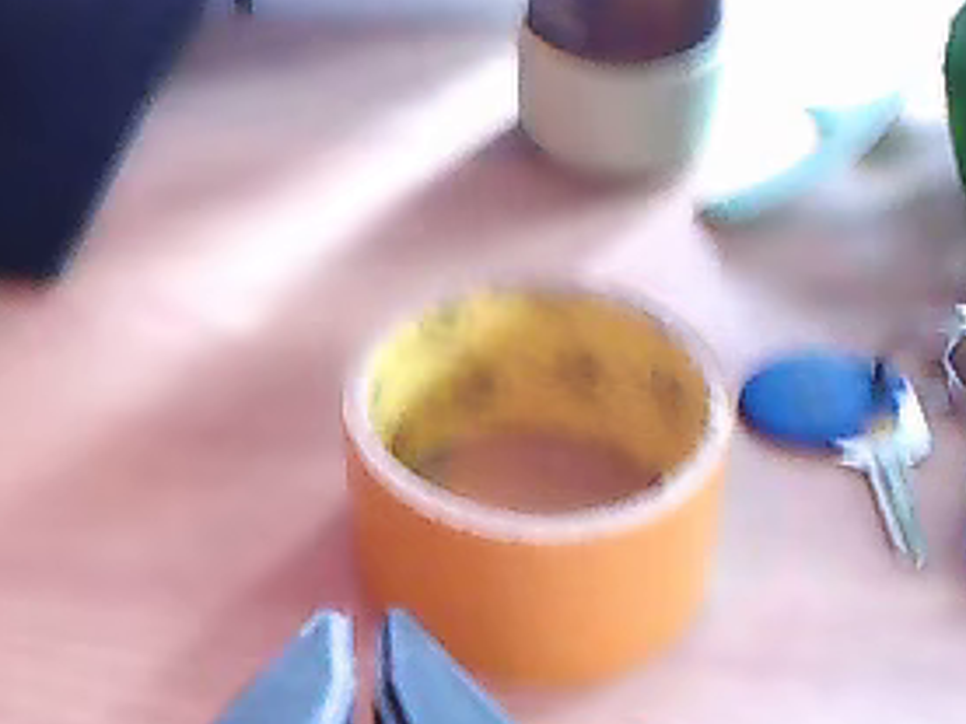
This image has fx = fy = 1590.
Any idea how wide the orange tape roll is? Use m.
0.081 metres or so.
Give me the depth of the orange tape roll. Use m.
Maybe 0.339 metres.
